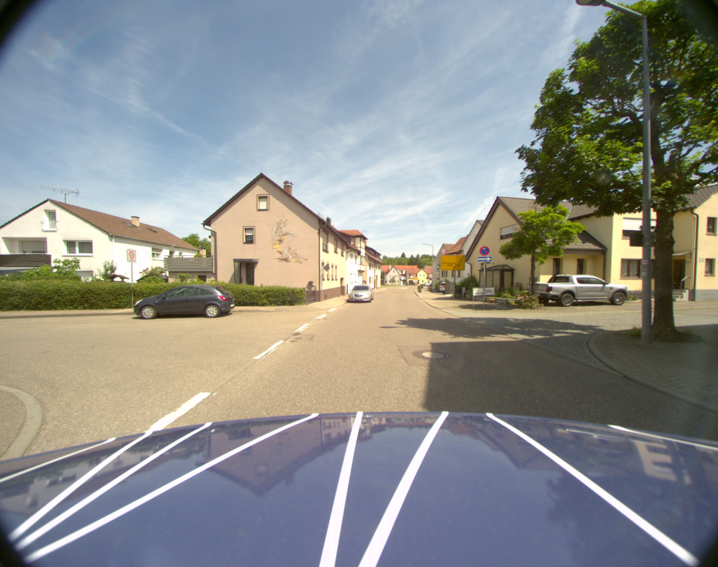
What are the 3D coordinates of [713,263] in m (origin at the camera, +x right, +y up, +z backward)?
(23.60, 1.48, -16.86)

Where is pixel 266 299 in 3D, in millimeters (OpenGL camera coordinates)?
(-5602, -775, -14956)

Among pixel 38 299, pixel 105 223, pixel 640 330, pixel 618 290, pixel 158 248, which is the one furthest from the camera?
pixel 158 248

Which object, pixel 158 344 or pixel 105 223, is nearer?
pixel 158 344

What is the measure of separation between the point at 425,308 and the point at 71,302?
62.0 ft

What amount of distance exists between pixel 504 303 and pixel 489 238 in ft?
27.2

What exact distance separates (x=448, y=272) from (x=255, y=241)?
36887 millimetres

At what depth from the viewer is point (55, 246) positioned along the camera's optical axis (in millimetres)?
21649

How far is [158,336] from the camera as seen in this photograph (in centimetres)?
814

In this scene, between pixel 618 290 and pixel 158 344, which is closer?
pixel 158 344

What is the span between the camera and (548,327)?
8.63 meters

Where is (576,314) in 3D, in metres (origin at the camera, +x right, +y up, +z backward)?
(10.04, -1.30, -11.75)

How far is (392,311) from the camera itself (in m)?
13.0

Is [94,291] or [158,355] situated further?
[94,291]

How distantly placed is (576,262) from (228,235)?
996 inches

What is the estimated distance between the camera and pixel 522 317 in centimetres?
1127

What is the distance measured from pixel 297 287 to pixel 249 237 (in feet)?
17.9

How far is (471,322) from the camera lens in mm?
10283

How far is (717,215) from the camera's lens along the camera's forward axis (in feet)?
54.6

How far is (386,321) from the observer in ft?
32.4

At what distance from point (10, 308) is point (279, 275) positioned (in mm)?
13164

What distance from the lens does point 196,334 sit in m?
8.34

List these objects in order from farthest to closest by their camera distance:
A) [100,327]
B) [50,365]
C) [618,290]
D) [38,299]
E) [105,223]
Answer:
[105,223] → [618,290] → [38,299] → [100,327] → [50,365]
